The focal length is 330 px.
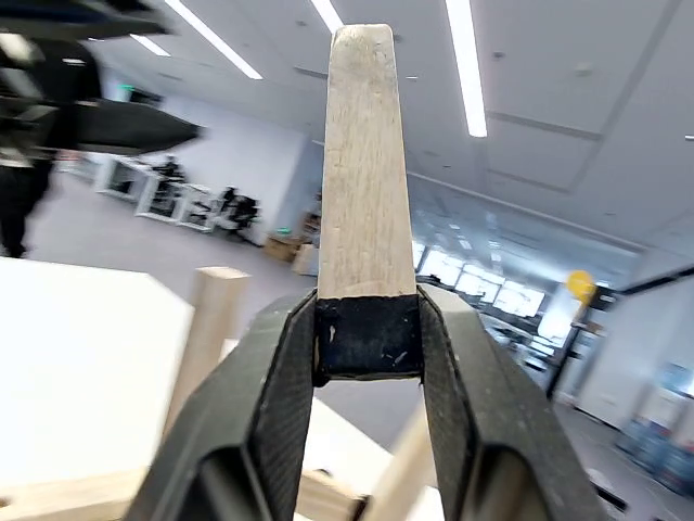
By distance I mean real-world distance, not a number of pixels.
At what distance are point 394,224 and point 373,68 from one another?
0.227 ft

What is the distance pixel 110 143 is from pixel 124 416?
0.356 m

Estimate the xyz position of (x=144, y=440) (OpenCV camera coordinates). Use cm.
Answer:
(-23.9, 18.1, 36.5)

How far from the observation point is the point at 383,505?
0.621 ft

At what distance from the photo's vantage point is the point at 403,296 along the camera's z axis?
95mm

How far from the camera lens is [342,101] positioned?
0.123 m

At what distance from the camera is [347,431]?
0.542 metres

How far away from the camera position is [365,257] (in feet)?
0.327

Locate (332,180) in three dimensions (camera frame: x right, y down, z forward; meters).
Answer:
(-0.009, -0.033, 0.111)

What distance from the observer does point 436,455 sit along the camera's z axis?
7.5 centimetres

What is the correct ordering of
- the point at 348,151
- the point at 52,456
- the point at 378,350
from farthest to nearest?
1. the point at 52,456
2. the point at 348,151
3. the point at 378,350

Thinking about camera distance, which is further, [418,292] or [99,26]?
[99,26]

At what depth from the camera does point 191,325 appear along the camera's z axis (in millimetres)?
196

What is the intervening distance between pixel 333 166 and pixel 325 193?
11 mm

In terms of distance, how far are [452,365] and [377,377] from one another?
0.034 metres

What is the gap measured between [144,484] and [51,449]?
1.288ft

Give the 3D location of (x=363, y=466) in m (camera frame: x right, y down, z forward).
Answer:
(0.005, 0.273, 0.475)

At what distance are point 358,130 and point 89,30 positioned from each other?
0.166 m

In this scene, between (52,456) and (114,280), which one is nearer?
(52,456)

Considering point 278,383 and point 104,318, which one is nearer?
point 278,383

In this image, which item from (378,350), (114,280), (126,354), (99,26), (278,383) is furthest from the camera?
(114,280)

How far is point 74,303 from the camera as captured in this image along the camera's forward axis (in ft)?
1.906

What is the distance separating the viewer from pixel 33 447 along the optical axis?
0.989 ft
